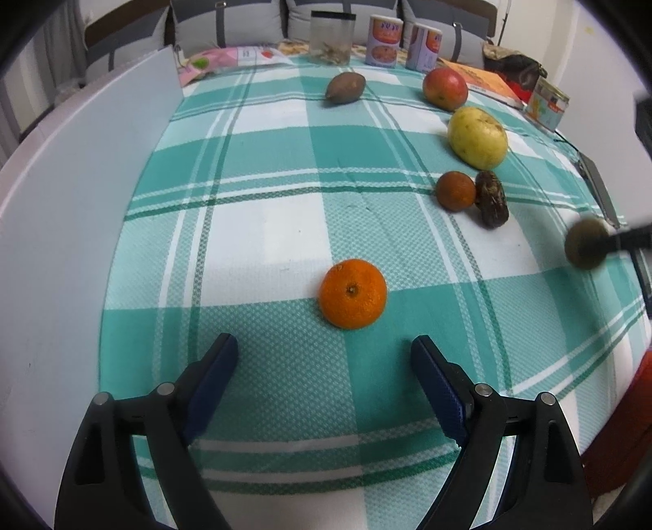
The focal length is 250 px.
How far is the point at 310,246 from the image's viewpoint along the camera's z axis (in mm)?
146

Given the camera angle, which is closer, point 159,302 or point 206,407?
point 206,407

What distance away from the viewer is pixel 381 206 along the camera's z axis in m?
0.17

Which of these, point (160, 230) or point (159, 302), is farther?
point (160, 230)

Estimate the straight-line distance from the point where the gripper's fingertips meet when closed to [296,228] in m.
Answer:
0.07

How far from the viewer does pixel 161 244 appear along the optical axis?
0.474 feet

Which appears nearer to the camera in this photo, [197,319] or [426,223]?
[197,319]

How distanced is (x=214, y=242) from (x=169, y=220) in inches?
1.88

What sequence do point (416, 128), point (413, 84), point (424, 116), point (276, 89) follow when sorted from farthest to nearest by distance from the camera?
1. point (413, 84)
2. point (276, 89)
3. point (424, 116)
4. point (416, 128)

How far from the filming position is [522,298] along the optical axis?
133mm

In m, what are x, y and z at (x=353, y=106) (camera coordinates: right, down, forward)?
(0.035, -0.189, 0.247)

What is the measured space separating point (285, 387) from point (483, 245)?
0.517ft

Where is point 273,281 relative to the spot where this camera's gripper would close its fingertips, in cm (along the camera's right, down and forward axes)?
(-2.7, -2.8, 0.4)

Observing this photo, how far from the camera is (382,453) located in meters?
0.09

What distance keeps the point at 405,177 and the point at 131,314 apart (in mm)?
218

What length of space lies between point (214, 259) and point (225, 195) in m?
0.06

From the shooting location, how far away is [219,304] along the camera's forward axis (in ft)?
0.41

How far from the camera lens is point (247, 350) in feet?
0.38

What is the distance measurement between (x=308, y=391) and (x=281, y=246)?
82mm

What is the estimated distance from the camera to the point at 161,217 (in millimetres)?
156

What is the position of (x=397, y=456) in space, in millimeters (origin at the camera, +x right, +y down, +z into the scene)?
(35, 87, 90)

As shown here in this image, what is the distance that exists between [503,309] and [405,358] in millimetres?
78

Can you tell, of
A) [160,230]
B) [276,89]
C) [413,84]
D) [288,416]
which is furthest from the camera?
[413,84]

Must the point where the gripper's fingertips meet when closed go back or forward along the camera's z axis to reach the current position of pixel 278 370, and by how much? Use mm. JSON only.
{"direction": "back", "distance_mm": 19}

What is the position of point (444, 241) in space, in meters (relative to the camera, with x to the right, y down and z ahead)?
(0.080, -0.019, 0.153)

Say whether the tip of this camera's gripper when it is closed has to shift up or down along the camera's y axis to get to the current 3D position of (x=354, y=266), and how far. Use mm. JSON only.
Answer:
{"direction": "up", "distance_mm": 36}

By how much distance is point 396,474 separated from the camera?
0.280 feet
